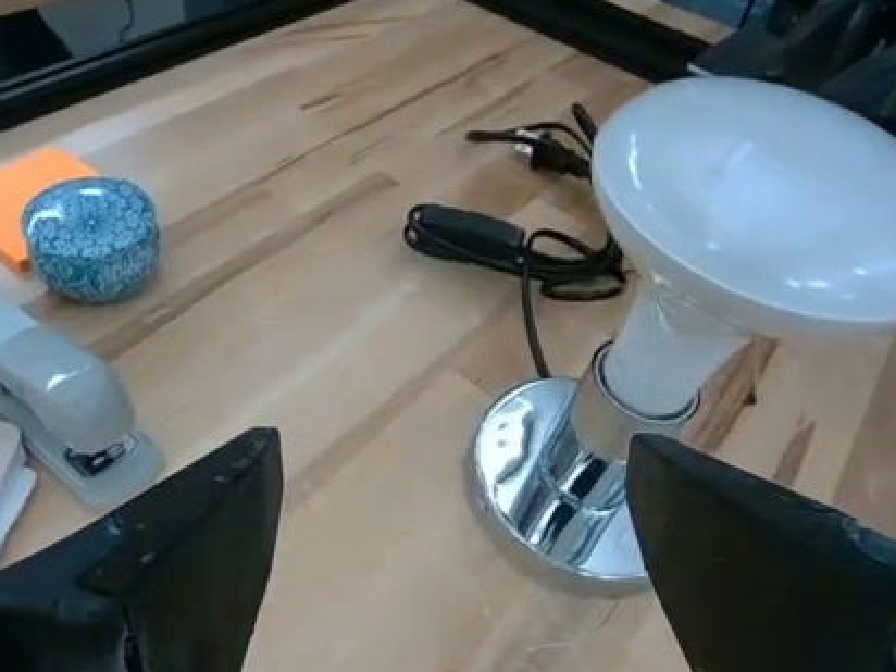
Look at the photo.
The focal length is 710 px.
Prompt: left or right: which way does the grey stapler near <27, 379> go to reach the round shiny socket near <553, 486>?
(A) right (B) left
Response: (A)

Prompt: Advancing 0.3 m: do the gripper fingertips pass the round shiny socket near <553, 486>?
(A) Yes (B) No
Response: (A)

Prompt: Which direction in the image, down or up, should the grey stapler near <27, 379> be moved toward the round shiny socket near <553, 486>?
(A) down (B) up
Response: (A)

